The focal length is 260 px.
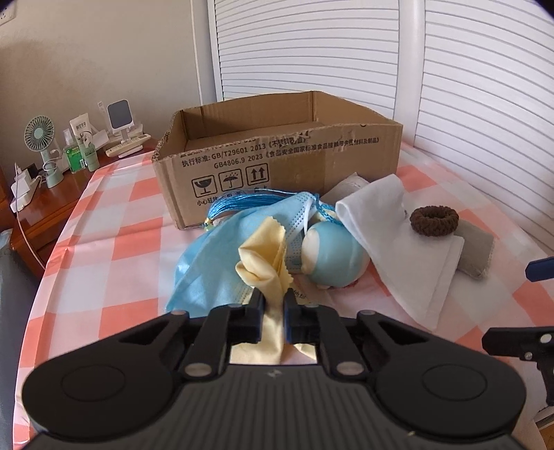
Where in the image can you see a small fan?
[40,135]

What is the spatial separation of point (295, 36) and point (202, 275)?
0.652m

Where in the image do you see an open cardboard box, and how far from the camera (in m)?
[277,152], 0.218 m

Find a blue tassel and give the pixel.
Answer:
(235, 204)

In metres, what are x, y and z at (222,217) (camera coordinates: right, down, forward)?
(-0.043, -0.012, 0.213)

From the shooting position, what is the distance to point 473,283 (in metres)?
0.165

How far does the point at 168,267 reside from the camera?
208 millimetres

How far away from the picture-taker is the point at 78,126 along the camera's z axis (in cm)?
46.3

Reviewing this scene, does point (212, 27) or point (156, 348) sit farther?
point (212, 27)

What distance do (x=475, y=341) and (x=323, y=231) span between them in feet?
0.458

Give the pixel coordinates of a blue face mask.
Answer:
(211, 263)

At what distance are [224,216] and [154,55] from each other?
0.877 meters

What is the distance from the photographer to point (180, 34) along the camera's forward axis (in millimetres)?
707

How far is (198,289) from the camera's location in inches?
5.90

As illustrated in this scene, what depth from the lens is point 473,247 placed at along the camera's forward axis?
17.8 centimetres

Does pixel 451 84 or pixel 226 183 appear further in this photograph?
pixel 451 84

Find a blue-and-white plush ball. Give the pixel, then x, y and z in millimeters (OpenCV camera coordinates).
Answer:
(332, 256), at (36, 15, 155)

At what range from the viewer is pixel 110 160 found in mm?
580

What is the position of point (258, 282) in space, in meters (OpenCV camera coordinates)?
(-0.008, 0.025, 0.125)

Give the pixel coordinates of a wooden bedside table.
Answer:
(45, 204)

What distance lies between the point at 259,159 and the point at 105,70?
83.9 centimetres

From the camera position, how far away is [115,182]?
345mm

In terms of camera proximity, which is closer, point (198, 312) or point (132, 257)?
point (198, 312)
